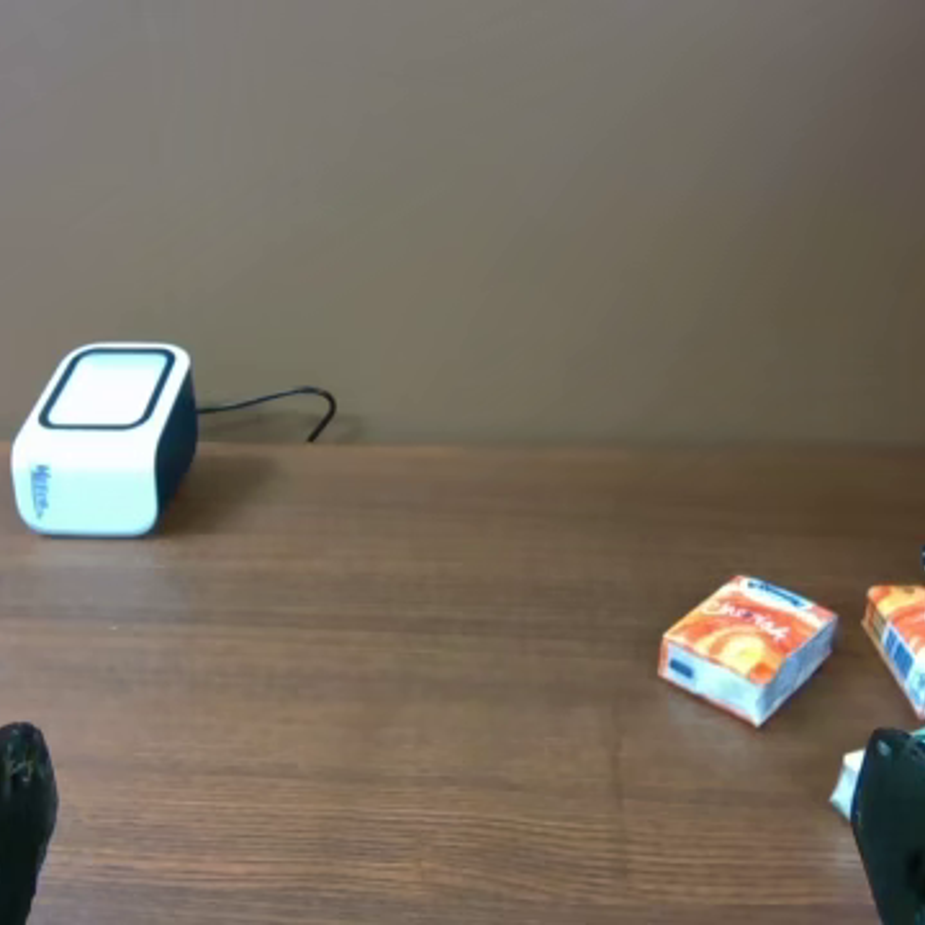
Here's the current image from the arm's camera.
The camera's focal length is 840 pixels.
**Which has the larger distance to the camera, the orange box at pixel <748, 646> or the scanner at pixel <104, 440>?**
That would be the scanner.

